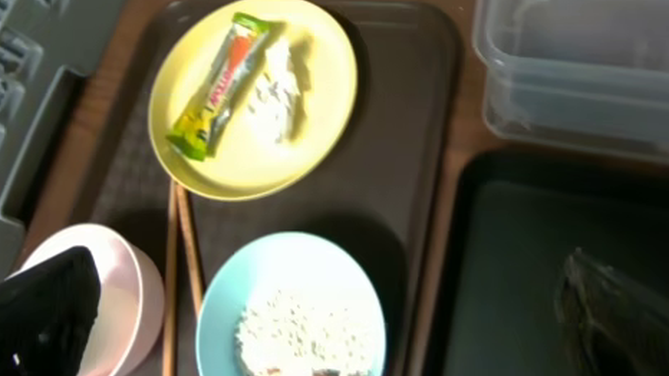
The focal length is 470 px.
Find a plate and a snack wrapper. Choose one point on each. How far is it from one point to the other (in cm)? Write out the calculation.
Plate: pixel (254, 165), depth ≈ 37.3 cm
Snack wrapper: pixel (200, 124), depth ≈ 39.4 cm
Offset in the image plane ≈ 5.9 cm
Depth offset = 39.4 − 37.3 = 2.1 cm
Total distance = √(offset in the image plane² + depth offset²) = √(5.9² + 2.1²) = 6.3 cm
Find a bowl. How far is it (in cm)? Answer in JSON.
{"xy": [292, 260], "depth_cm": 31.4}
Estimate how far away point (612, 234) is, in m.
0.289
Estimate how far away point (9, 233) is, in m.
0.408
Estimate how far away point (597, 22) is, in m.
0.334
